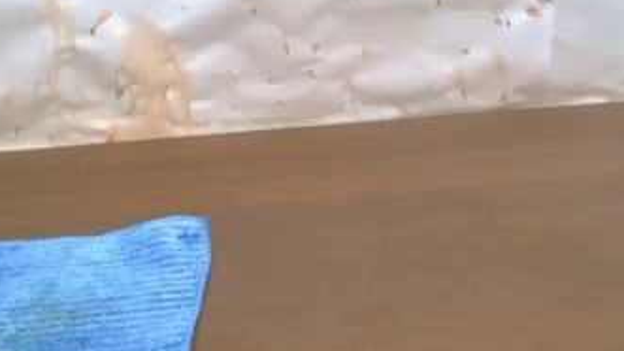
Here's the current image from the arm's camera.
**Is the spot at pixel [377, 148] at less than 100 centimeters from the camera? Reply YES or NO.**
YES

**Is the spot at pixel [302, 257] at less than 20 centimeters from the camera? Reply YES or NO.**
NO

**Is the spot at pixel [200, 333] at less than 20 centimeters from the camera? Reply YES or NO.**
NO

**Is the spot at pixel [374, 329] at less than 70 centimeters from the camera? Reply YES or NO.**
YES

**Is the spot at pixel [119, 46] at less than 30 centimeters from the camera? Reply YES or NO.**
NO

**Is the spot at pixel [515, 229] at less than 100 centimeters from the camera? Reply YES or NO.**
YES

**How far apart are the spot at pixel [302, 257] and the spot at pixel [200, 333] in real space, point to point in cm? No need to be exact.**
10 centimeters

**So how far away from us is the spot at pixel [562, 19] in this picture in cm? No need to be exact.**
60 centimeters

